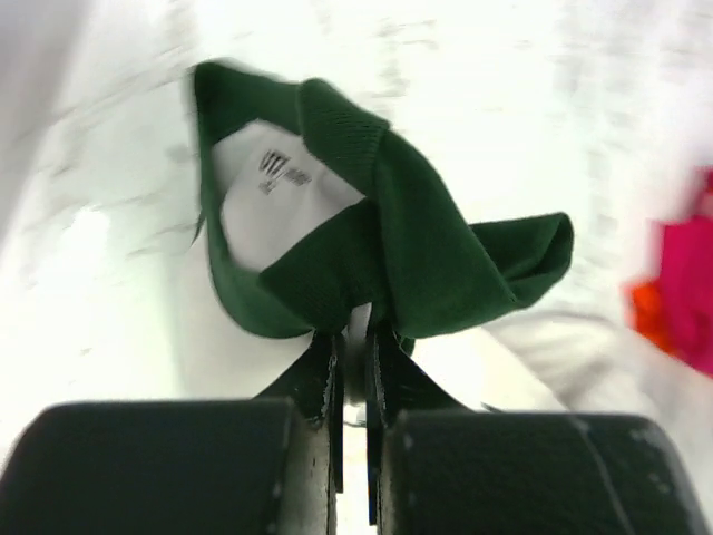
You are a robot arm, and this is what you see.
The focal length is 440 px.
From the look of it, the spot at pixel x=413, y=497 is 3.1 centimeters from the camera.
The estimated depth of the spot at pixel x=311, y=110 from the camera is 12.0 centimeters.
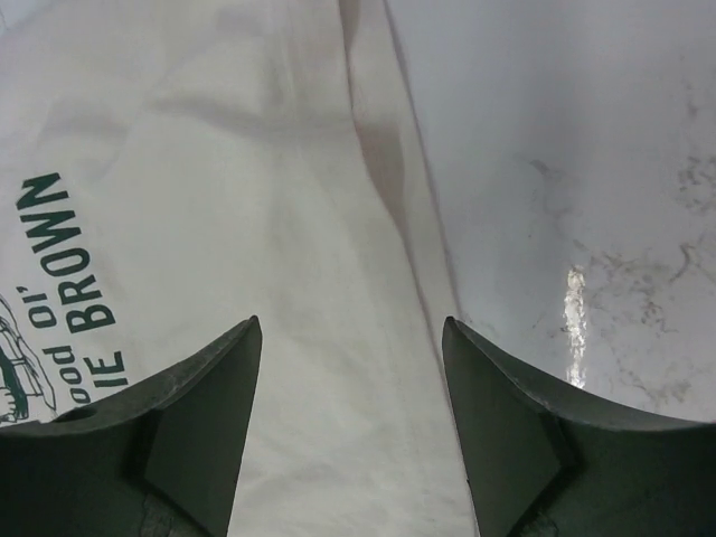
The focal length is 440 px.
From the look of it, the spot at pixel x=126, y=78 is 22.2 centimeters from the camera.
The estimated depth of the spot at pixel x=424, y=356 from the camera is 19.4 centimeters.
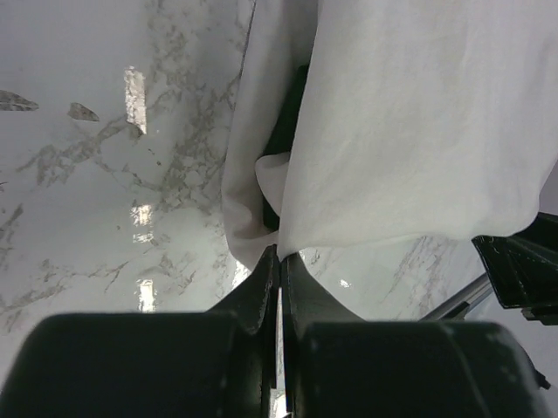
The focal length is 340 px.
From the look of it, the spot at pixel x=113, y=143 is 12.6 centimeters from the camera.
The estimated depth of the spot at pixel x=169, y=30 from the camera is 12.1 centimeters.
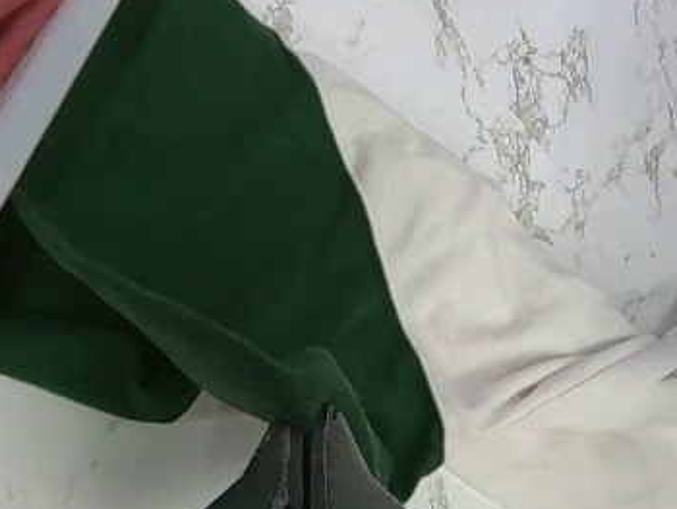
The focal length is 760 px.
From the look of it, the spot at pixel x=184, y=328 is 22.3 centimeters from the camera.
The estimated depth of the spot at pixel x=590, y=467 from the camera is 42.7 centimeters.
